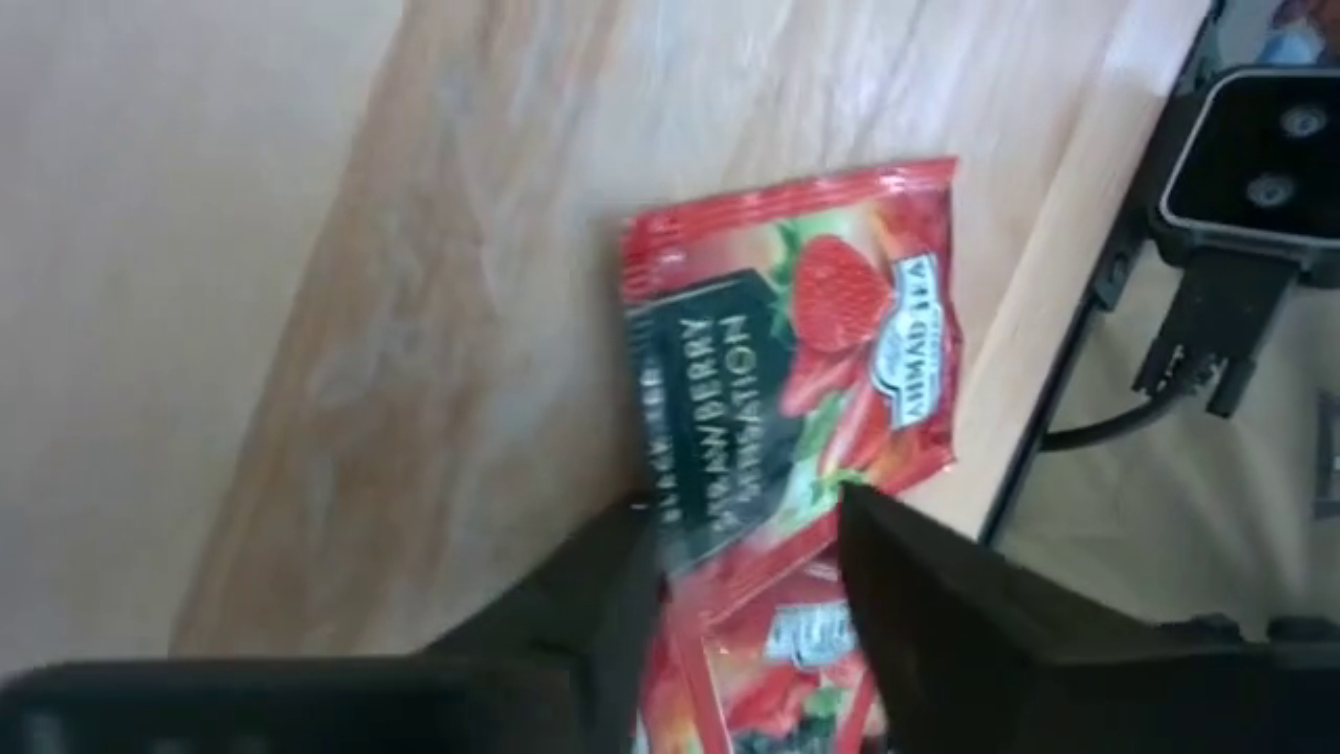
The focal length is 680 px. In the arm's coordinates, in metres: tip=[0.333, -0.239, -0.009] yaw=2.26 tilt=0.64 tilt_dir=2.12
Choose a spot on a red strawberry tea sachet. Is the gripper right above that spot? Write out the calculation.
Red strawberry tea sachet: at (786, 344)
Going straight down, the gripper lands at: (738, 502)
Offset right in the image ≈ 0.002 m
Offset up in the image ≈ 0.028 m
Image right, in the arm's axes = (cos(yaw), sin(yaw)) = (cos(2.26), sin(2.26)) = (-0.636, 0.772)
Image up, in the arm's axes = (-sin(yaw), cos(yaw)) = (-0.772, -0.636)
Move = offset right × image right + offset up × image up = 0.002 × (-0.636, 0.772) + 0.028 × (-0.772, -0.636) = (-0.023, -0.016) m
Goal = tip + move = (0.333, -0.239) + (-0.023, -0.016) = (0.310, -0.255) m
Length of the move = √((-0.023)² + (-0.016)²) = 0.028 m
Lined up (within 0.02 m)? 0.028 ≥ 0.02, so no
